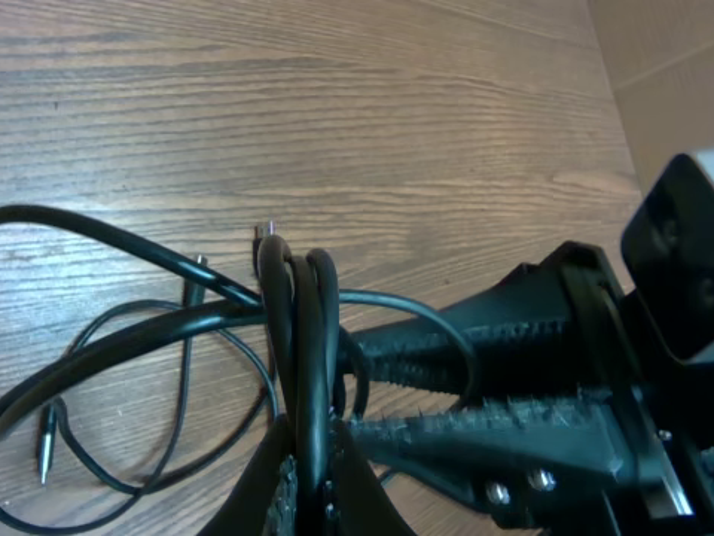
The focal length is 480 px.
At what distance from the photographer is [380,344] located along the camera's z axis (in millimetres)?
151

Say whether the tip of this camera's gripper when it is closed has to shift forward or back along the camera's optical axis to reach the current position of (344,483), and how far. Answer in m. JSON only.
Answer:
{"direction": "back", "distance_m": 0.029}

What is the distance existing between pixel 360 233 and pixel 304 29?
19.0cm

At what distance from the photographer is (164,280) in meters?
0.310

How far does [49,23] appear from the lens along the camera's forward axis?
0.964 feet

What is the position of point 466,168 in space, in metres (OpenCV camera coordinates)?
(0.117, -0.107, 0.534)

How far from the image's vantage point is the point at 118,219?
0.298 metres

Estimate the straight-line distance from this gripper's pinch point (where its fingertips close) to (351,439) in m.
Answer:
0.017

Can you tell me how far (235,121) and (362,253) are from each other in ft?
0.494

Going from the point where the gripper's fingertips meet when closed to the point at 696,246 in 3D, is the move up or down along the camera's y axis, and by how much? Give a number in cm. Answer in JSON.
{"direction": "up", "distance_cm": 3.9}

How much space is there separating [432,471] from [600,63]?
33.18 inches

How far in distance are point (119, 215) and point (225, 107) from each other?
0.121 metres

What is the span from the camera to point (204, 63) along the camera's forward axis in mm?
359

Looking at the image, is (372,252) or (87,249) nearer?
(87,249)

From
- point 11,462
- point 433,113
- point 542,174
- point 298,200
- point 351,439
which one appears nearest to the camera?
point 351,439

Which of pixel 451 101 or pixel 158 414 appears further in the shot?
pixel 451 101

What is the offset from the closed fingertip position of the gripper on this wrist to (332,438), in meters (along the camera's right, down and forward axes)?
(0.005, -0.006, -0.015)

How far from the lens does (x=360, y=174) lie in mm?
437

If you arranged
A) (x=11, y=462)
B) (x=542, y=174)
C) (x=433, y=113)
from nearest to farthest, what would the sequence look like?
(x=11, y=462)
(x=433, y=113)
(x=542, y=174)

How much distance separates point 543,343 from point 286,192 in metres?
0.266

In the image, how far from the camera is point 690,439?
14.2cm

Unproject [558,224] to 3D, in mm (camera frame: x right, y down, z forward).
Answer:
(251, -55, 629)

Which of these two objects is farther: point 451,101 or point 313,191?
point 451,101

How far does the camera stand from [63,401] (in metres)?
0.261

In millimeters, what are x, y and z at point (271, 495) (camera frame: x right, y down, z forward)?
(-11, 30, 62)

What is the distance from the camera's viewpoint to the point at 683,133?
74.7cm

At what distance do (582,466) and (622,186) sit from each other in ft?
2.438
